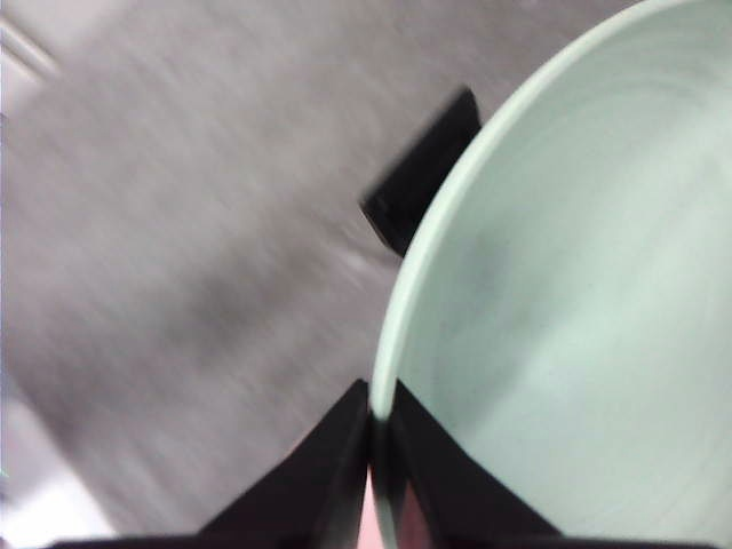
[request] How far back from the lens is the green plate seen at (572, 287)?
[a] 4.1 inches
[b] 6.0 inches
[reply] [b] 6.0 inches
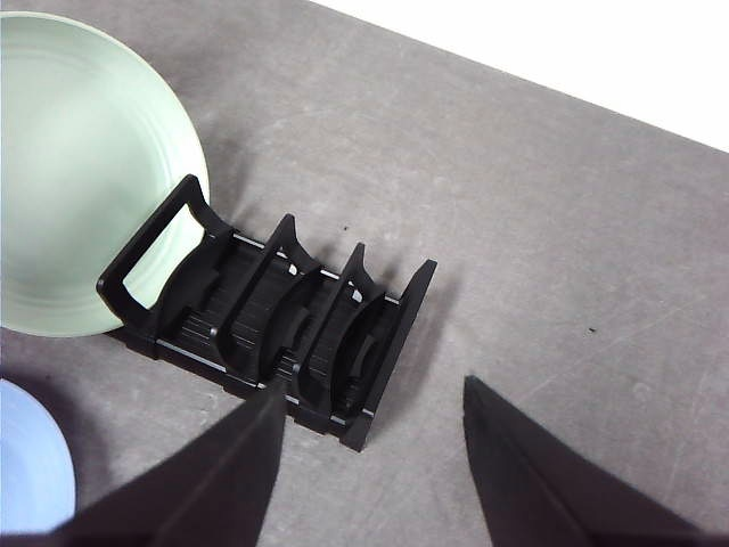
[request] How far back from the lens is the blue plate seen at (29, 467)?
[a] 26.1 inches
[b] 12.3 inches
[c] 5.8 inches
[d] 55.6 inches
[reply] [b] 12.3 inches
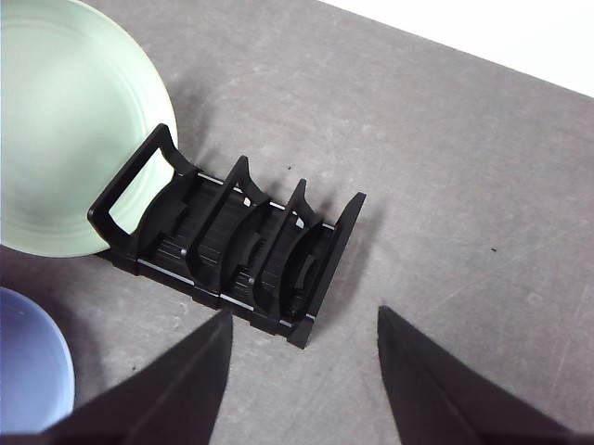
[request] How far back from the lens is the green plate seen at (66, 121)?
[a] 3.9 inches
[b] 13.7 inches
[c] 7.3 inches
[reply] [b] 13.7 inches
